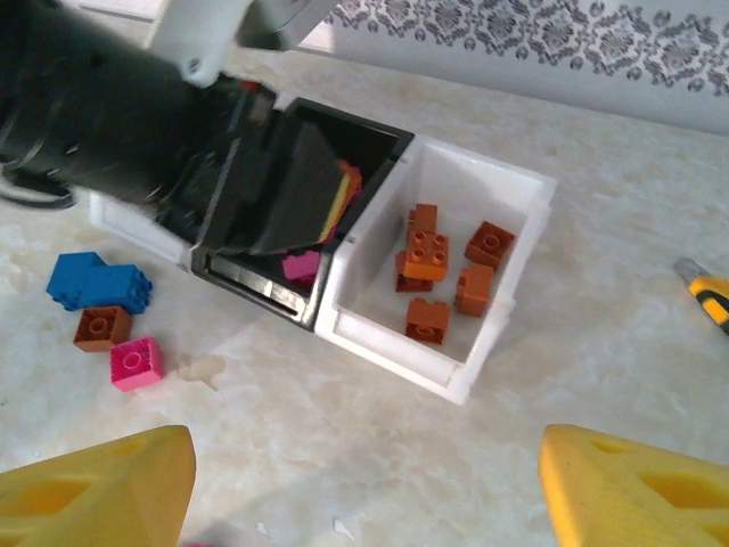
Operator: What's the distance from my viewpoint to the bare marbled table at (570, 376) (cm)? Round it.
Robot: About 34 cm.
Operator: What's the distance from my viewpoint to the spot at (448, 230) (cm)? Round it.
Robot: About 42 cm.
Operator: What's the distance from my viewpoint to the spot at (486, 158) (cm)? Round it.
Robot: About 36 cm.
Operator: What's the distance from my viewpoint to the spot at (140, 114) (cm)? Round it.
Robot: About 15 cm.
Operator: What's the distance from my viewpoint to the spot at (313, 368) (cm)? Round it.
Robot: About 35 cm.
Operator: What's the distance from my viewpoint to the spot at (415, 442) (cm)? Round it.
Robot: About 32 cm.
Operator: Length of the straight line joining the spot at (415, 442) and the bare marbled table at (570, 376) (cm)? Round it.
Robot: About 13 cm.
